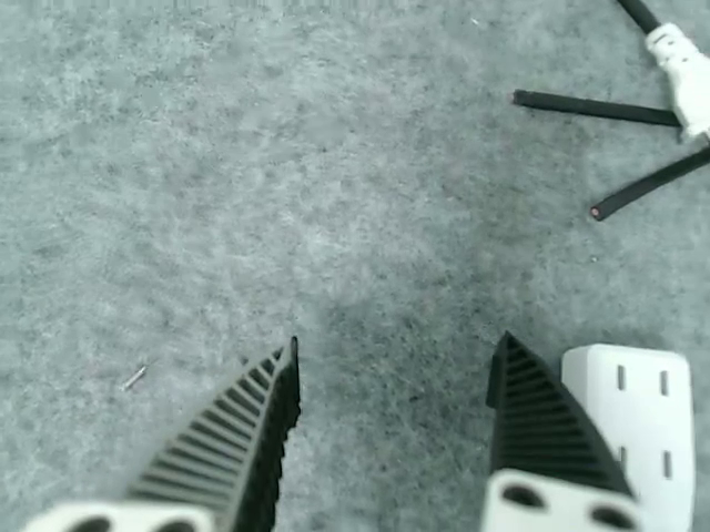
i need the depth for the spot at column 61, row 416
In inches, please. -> ~5.6in
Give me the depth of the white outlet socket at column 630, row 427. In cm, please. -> ~12.8cm
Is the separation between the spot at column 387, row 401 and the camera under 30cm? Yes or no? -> yes
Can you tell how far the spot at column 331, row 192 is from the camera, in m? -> ~0.152m
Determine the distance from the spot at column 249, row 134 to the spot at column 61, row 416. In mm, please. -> ~97mm
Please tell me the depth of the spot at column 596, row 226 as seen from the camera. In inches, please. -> ~5.9in
